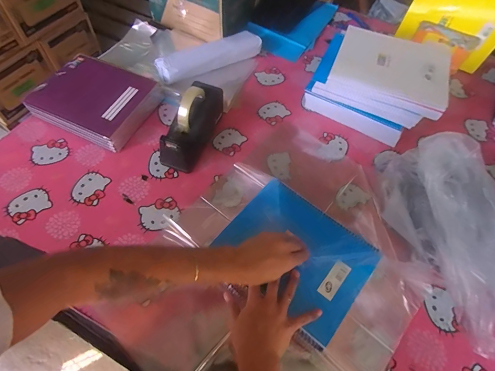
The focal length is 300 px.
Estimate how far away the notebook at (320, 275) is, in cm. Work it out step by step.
Opposite edges: (244, 207), (351, 307)
Physical size ≈ 26.0 cm
Size in pixels = √((351 − 244)² + (307 − 207)²) = 146 px
Distance = focal length × physical size ÷ size in pixels = 300 × 26.0 ÷ 146 = 53.4 cm
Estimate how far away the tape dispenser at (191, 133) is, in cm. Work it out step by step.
Opposite edges: (213, 85), (170, 167)
Physical size ≈ 21.0 cm
Size in pixels = √((213 − 170)² + (167 − 85)²) = 93 px
Distance = focal length × physical size ÷ size in pixels = 300 × 21.0 ÷ 93 = 67.7 cm
